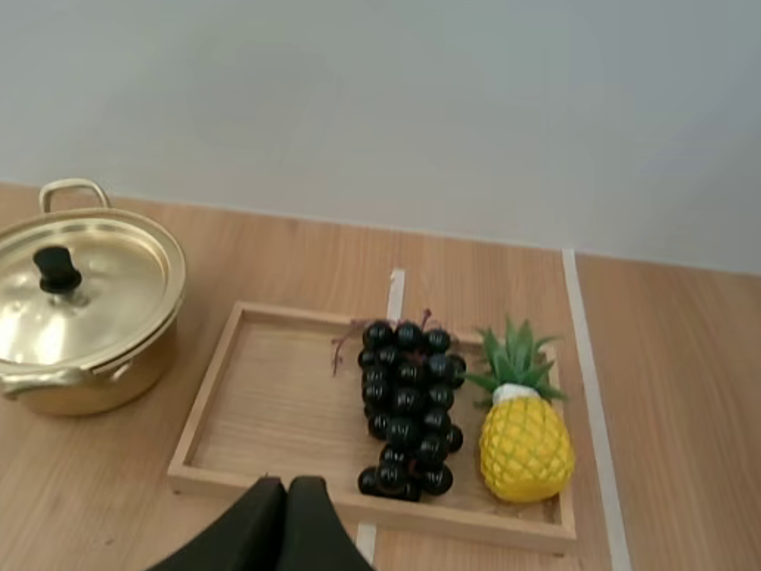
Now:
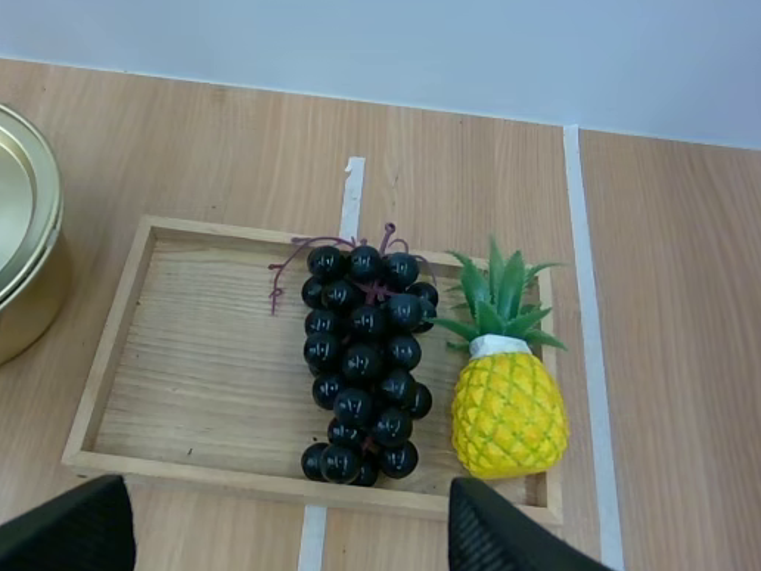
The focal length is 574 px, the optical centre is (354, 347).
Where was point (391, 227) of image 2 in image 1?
[428, 313]
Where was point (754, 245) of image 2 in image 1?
[726, 339]
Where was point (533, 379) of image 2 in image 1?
[543, 413]
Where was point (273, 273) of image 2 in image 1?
[334, 346]
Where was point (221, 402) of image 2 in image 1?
[292, 439]
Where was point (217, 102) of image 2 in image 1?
[291, 229]
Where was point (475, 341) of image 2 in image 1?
[496, 391]
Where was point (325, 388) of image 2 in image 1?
[378, 421]
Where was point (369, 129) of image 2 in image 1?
[408, 249]
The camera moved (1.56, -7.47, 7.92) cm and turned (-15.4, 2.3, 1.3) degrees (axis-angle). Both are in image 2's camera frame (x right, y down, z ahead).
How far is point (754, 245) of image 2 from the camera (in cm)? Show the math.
Same point in image 1: (726, 339)
Lens distortion: small
Without the rotation = (726, 339) rotated by (15.4, -2.3, -1.3) degrees = (707, 174)
Shift in y = 174 − 245 = -71 px
Pixels from centre = 174 − 347 = -173 px
Depth = (focal length × move down − pixels from centre × move ahead) ÷ shift = (574 × (-7.47) − (-173) × 7.92) ÷ (-71) = (-4287.78 − (-1370.16)) ÷ (-71) = -2917.62 ÷ (-71) = 41.1 cm
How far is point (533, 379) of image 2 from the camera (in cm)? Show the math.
Same point in image 1: (543, 413)
Lens distortion: small
Without the rotation = (543, 413) rotated by (15.4, -2.3, -1.3) degrees = (518, 254)
Shift in y = 254 − 379 = -125 px
Pixels from centre = 254 − 347 = -93 px
Depth = (focal length × move down − pixels from centre × move ahead) ÷ shift = (574 × (-7.47) − (-93) × 7.92) ÷ (-125) = (-4287.78 − (-736.56)) ÷ (-125) = -3551.22 ÷ (-125) = 28.4 cm
